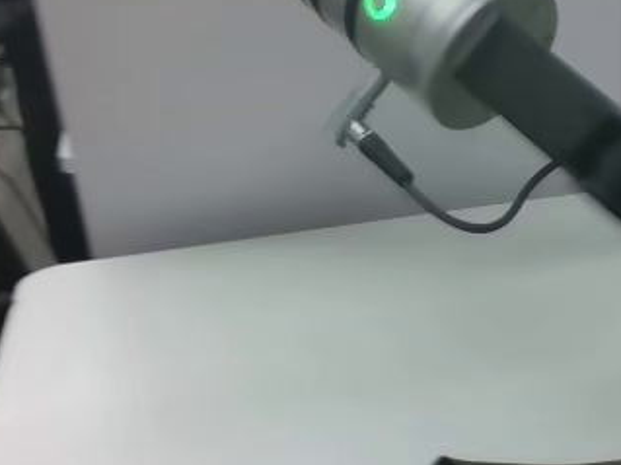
farther item, the spot at pixel <141, 228> vs the spot at pixel <328, 355>:
spot at pixel <141, 228>
the spot at pixel <250, 302> distance from lens (cm):
73.0
depth to the spot at pixel <542, 388> (cm):
59.3
farther target (the spot at pixel <252, 358>, the spot at pixel <20, 35>):
spot at pixel <20, 35>
range to the spot at pixel <612, 378> (cm):
59.2
